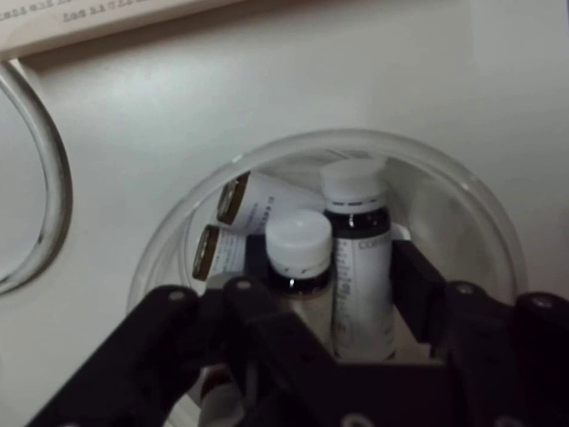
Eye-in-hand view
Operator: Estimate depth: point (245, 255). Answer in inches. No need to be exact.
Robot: approximately 6 inches
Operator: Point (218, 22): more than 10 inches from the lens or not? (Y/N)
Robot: N
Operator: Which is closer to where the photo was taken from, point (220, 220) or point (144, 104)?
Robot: point (220, 220)
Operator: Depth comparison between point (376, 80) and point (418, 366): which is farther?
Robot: point (376, 80)
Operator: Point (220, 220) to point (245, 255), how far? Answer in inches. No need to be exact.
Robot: approximately 1 inch
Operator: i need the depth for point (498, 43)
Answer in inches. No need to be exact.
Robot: approximately 7 inches
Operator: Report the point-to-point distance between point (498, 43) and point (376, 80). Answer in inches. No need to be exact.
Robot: approximately 2 inches
